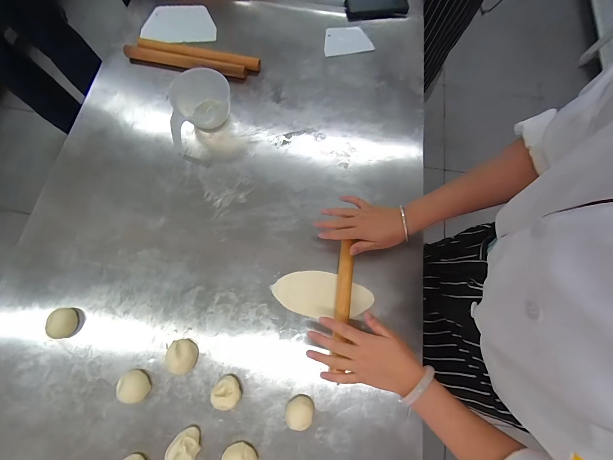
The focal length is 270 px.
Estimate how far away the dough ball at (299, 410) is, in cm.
43.7
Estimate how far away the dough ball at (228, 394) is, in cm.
44.2
